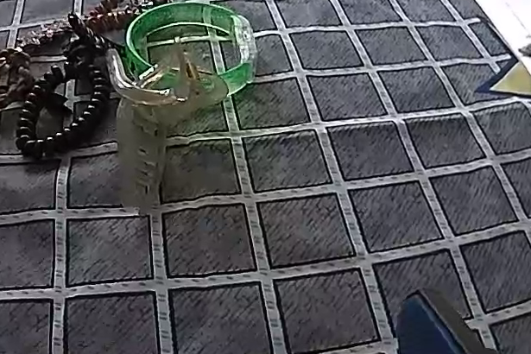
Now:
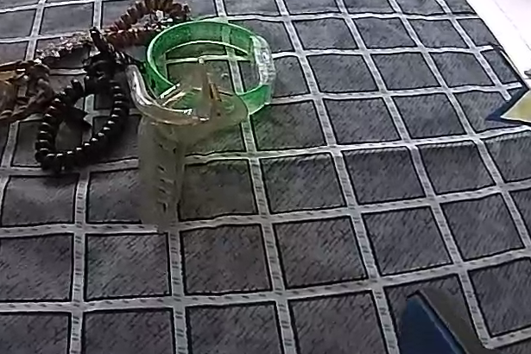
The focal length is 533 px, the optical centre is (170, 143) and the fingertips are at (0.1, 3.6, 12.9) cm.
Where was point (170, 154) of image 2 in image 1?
[151, 137]
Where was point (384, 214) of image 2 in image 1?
[371, 190]
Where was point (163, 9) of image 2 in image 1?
out of view
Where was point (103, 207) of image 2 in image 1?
[84, 192]
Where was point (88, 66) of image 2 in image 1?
[68, 51]
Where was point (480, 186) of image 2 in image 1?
[470, 158]
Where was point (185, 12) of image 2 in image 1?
out of view
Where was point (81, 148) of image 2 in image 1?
[61, 133]
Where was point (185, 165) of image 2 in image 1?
[166, 147]
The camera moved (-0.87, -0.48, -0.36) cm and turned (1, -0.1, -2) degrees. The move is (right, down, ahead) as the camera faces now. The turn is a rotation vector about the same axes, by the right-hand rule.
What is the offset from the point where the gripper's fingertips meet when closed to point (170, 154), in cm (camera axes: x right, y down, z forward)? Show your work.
In image 1: (151, 137)
Lens distortion: small
Without the rotation = (151, 137) rotated by (-1, 0.1, 2) degrees = (152, 146)
Shift in x = 152 - 170 = -18 px
Pixels from centre = 152 - 170 = -18 px
Depth = (focal length * move right - pixels from centre * move ahead) / shift = (533 * (-0.87) - (-18) * (-0.36)) / (-18) = (-463.71 - 6.48) / (-18) = -470.19 / (-18) = 26.1 cm
Right of the camera = (x - centre x) * depth / focal length = (170 - 170) * 26.1 / 533 = 0.0 cm
Down from the camera = (y - centre y) * depth / focal length = (154 - 143) * 26.1 / 533 = 0.5 cm
From the fingertips = (right, down, depth) - fingertips = (0.0, 0.5, 26.1) - (0.1, 3.6, 12.9) = (-0.1, -3.1, 13.2) cm
If I closed now, would that point be between the fingertips? no
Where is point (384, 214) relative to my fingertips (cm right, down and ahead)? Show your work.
In image 1: (371, 190)
Lens distortion: too large to triangulate
Depth: about 23.7 cm
Right of the camera: about 10.2 cm
Down from the camera: about 3.4 cm
From the fingertips = (right, down, depth) - fingertips = (10.2, 3.4, 23.7) - (0.1, 3.6, 12.9) = (10.1, -0.2, 10.8) cm
If I closed now, would that point be between the fingertips? no
